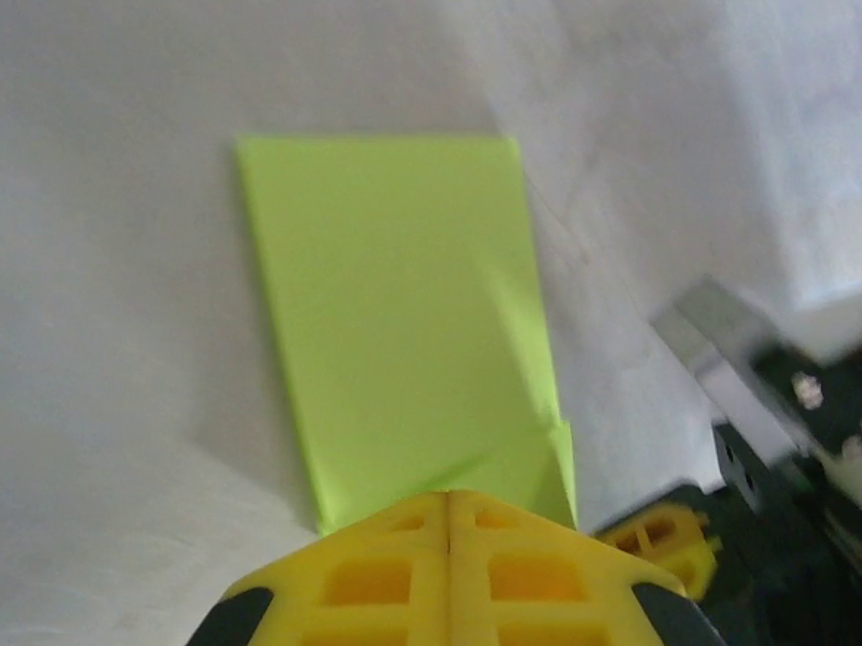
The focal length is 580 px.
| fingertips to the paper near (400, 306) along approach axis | 7 centimetres |
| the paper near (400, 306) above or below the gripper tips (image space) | above |
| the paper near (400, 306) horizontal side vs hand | left |
